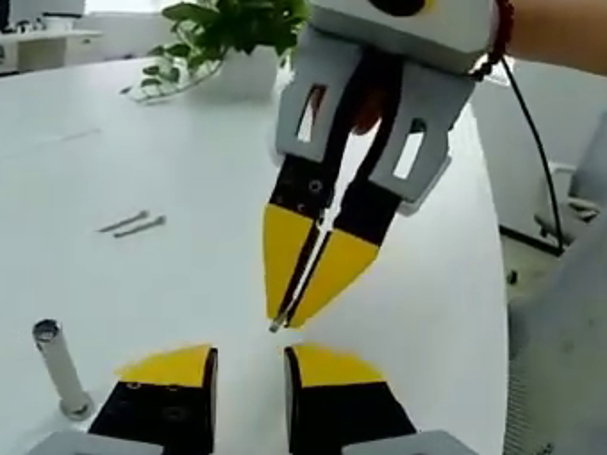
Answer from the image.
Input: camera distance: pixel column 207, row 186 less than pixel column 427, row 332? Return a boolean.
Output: false
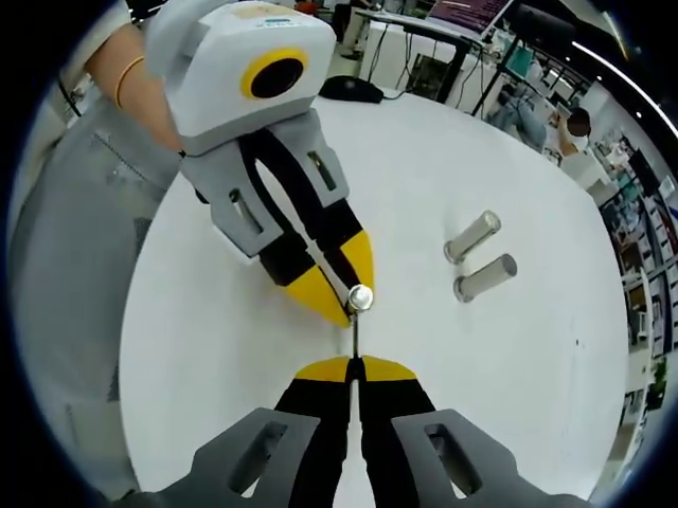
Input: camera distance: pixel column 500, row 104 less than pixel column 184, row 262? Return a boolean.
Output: false
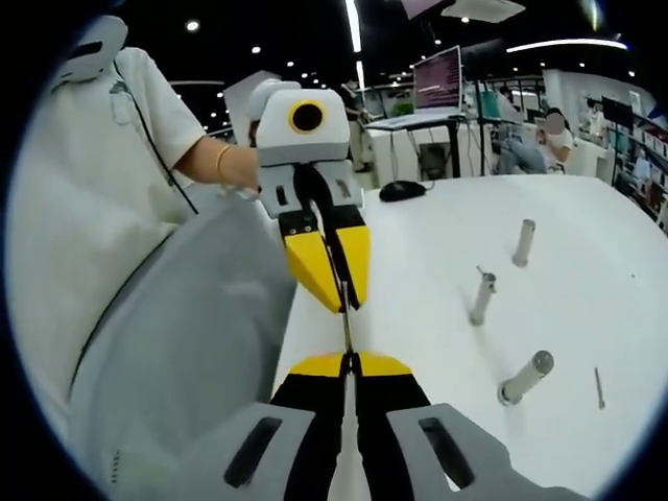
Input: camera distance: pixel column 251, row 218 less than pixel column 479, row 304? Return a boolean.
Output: false
